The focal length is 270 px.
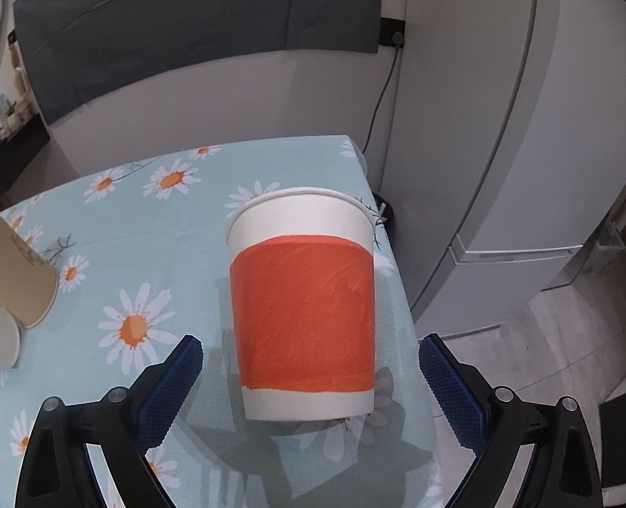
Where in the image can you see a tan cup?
[10, 273]

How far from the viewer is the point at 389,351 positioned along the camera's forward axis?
0.137m

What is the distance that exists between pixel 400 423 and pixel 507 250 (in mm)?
479

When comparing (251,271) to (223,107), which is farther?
(223,107)

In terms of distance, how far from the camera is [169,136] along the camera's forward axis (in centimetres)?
71.5

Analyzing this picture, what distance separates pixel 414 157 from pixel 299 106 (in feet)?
1.147

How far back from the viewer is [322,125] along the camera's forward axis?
2.465ft

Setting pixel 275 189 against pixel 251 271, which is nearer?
pixel 251 271

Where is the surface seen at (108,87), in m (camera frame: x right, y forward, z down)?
(-0.609, 0.528, -0.510)

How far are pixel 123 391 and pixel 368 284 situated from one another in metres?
0.096

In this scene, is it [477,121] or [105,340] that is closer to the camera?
[105,340]

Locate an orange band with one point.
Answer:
(303, 308)

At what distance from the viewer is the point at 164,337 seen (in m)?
0.139

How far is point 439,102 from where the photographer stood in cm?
45.3

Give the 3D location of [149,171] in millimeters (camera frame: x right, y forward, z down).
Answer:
(-173, 245, -90)

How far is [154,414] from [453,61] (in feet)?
1.937

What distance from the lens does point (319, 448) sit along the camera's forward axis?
0.106 m

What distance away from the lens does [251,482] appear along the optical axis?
0.308 ft

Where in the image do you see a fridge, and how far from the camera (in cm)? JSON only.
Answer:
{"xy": [508, 144], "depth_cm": 28.8}

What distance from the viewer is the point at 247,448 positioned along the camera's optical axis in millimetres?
105
